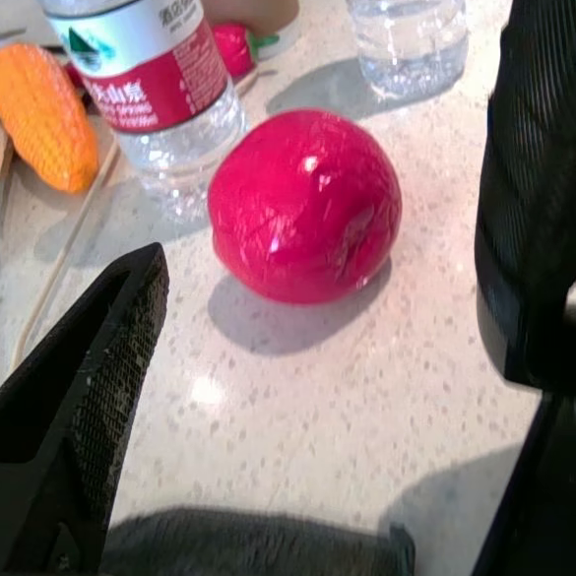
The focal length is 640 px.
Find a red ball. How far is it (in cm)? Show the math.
Location: (303, 190)
Edge pixels: (244, 282), (368, 133)
Size in pixels = √((368 − 244)² + (282 − 133)²) = 194 px
Actual size ≈ 7.7 cm
Depth = focal length × actual size ÷ size in pixels = 640 × 7.7 ÷ 194 = 25.4 cm
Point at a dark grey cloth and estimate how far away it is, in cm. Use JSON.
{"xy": [216, 569], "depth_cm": 21.2}
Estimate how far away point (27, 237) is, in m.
0.361
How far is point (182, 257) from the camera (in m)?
0.323
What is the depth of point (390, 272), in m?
0.289
